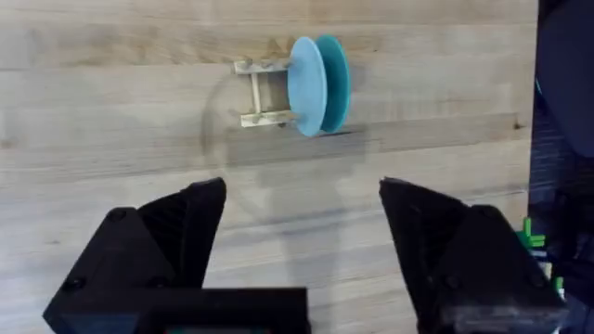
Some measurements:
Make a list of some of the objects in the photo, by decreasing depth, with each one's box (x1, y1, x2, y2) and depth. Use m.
- light blue plate: [288, 37, 328, 136], 0.384 m
- light blue plate: [316, 35, 351, 133], 0.365 m

